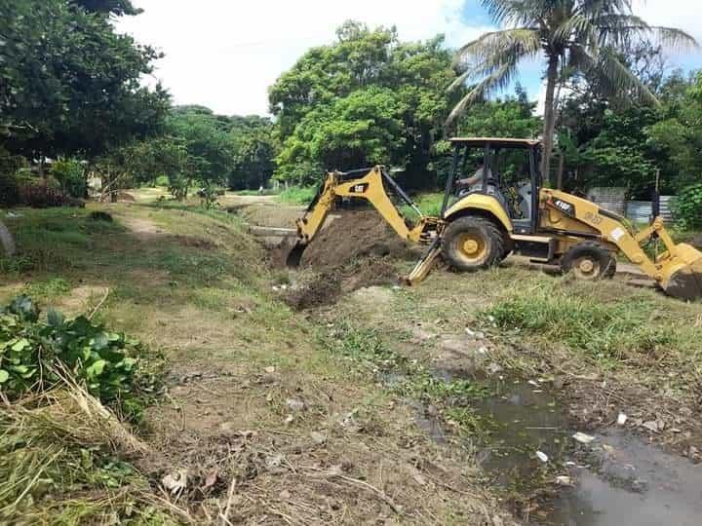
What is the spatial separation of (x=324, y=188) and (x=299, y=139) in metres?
17.8

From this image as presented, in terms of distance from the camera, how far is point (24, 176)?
18766mm

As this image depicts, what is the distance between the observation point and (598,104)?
23.0m

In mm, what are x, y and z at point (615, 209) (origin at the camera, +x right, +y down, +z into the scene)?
(10206, -2049, 21109)

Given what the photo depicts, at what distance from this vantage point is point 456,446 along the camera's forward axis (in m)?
4.62

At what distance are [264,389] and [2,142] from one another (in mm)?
12630

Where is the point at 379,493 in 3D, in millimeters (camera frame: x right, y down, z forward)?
(182, 1462, 3471)

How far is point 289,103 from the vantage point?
31.7 metres

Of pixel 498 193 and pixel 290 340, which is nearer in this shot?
pixel 290 340

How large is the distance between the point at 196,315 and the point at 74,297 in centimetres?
171

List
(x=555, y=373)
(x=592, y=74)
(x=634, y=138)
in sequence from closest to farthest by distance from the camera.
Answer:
(x=555, y=373) → (x=592, y=74) → (x=634, y=138)

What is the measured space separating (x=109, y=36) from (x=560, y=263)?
9.55m

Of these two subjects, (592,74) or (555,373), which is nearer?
(555,373)

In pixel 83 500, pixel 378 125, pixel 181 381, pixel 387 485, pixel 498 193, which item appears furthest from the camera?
pixel 378 125

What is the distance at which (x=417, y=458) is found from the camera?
4.12 m

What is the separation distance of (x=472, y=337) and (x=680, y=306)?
3.31 metres

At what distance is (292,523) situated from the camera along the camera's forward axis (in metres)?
3.05

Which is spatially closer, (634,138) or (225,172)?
(634,138)

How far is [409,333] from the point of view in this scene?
7.42m

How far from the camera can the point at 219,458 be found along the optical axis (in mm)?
3572

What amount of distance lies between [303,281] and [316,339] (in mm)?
4029

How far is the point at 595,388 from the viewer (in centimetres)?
583

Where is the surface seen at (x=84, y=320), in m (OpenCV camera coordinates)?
(-2.05, 0.45, 4.20)
